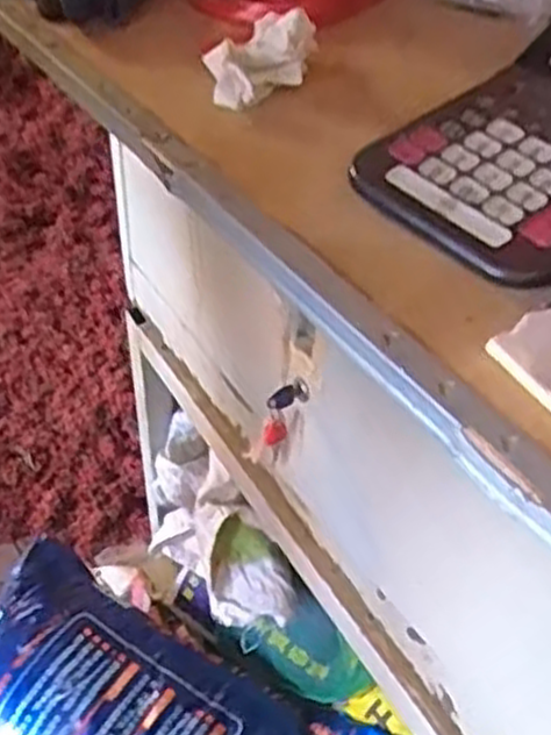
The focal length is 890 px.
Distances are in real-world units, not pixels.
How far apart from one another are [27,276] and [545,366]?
5.724 feet

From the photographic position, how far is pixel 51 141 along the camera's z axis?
234.2 cm

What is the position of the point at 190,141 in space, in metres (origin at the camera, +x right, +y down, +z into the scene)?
(-0.052, -0.130, 0.562)

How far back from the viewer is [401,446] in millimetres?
708

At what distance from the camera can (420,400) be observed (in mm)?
404

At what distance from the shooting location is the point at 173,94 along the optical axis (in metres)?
0.59

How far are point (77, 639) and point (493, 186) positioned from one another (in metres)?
0.92

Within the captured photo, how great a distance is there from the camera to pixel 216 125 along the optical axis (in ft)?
1.87

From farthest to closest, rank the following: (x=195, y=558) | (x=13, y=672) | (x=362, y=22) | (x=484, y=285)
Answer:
(x=195, y=558) > (x=13, y=672) > (x=362, y=22) > (x=484, y=285)

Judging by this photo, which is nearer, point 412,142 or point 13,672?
point 412,142

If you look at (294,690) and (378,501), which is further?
(294,690)

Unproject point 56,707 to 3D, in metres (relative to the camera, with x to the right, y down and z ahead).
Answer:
(-0.293, 0.453, 1.122)

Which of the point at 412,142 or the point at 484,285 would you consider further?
the point at 412,142

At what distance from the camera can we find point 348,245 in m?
0.49

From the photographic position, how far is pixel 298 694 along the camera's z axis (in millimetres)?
1209

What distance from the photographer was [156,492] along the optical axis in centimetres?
128.7

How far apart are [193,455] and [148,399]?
0.322 feet

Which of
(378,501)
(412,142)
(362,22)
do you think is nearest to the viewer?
(412,142)

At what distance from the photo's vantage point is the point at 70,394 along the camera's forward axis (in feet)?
5.74

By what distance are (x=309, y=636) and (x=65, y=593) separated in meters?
0.36

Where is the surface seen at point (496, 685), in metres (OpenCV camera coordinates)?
(0.175, 0.251, 0.688)

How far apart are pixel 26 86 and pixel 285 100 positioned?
2171 millimetres

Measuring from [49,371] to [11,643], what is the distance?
736mm
